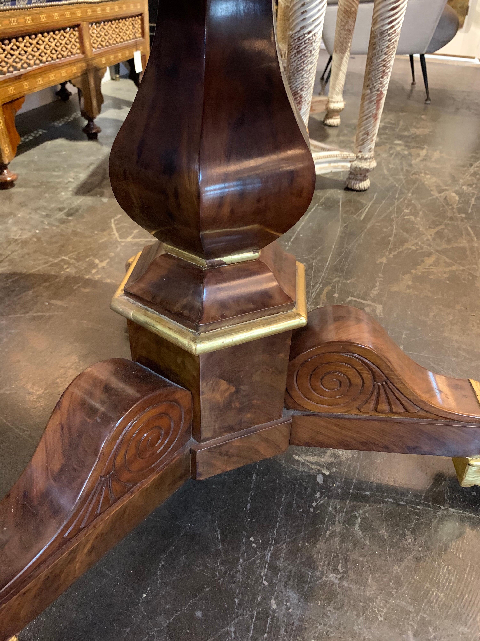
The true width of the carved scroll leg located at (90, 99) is 80 mm.
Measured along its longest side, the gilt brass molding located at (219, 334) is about 203 mm.
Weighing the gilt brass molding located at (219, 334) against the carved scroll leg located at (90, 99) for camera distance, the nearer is the gilt brass molding.
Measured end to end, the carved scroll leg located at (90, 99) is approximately 238 mm.
